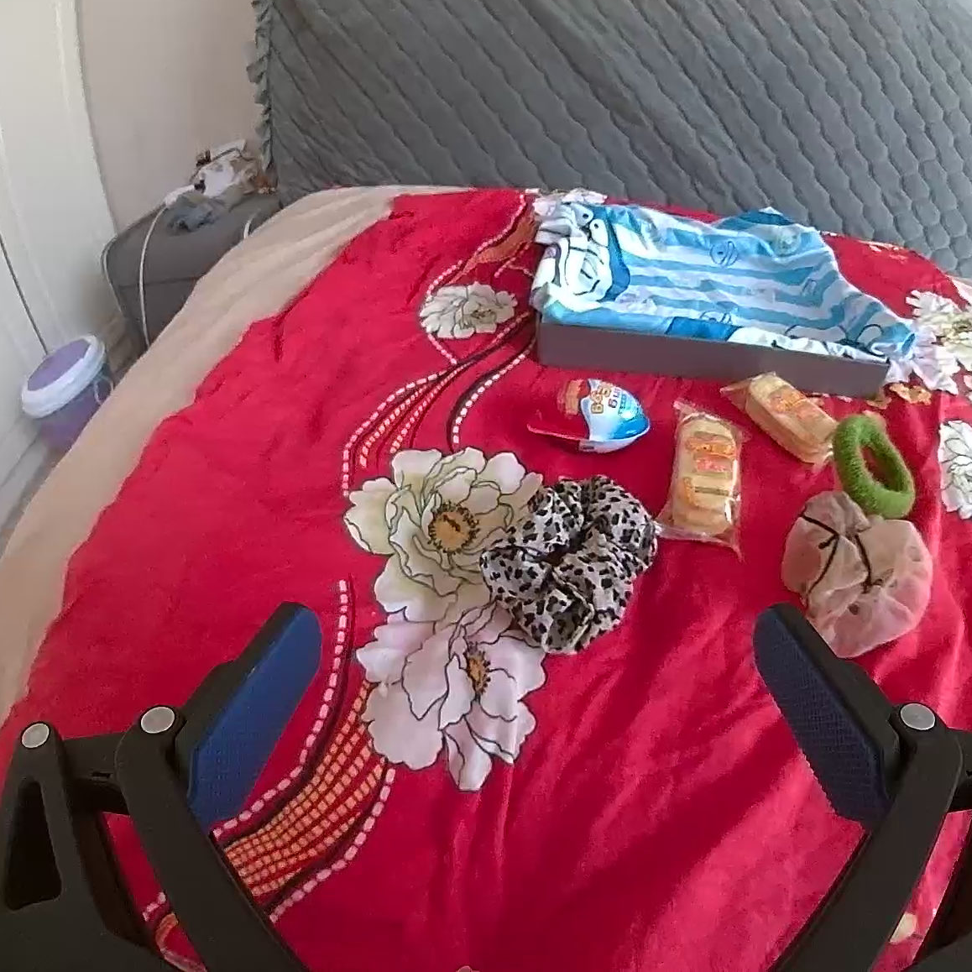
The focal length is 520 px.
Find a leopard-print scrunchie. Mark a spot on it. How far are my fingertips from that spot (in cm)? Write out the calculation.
Where the fingertips would meet: at (542, 591), depth ~ 13.1 cm
Leopard-print scrunchie: at (571, 565), depth ~ 25.6 cm
Forward = object depth - fingertip depth = 25.6 - 13.1 = 12.5 cm
Right of the fingertips ~ 1.4 cm
Down from the fingertips ~ 2.0 cm
Total distance = sqrt(forward**2 + right**2 + down**2) = sqrt(12.5**2 + 1.4**2 + 2.0**2) = 12.7 cm
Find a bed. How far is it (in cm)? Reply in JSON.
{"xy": [214, 468], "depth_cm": 29.7}
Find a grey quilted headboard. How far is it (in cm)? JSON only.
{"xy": [676, 65], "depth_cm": 58.5}
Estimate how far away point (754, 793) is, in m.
0.185
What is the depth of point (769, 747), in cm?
20.1
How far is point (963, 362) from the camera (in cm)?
42.5
